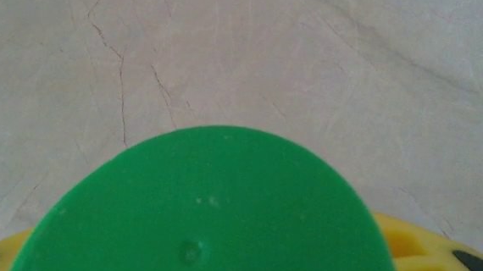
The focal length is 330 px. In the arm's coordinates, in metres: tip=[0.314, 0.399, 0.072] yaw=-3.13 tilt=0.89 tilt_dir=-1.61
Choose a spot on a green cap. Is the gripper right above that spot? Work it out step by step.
Green cap: pixel (231, 210)
Going straight down, the gripper lands at: (213, 218)
Error right in the picture ≈ 0.000 m
Error up in the picture ≈ -0.001 m
Picture right, in the arm's axes = (cos(yaw), sin(yaw)) = (cos(-3.13), sin(-3.13)) = (-1.000, -0.012)
Picture up, in the arm's axes = (-sin(yaw), cos(yaw)) = (0.012, -1.000)
Move = error right × picture right + error up × picture up = 0.000 × (-1.000, -0.012) + (-0.001) × (0.012, -1.000) = (0.000, 0.001) m
New position = tip + move = (0.314, 0.399) + (0.000, 0.001) = (0.314, 0.400) m
Distance to move = √(0.000² + 0.001²) = 0.001 m
Lined up (within 0.02 m)? 0.001 < 0.02, so yes
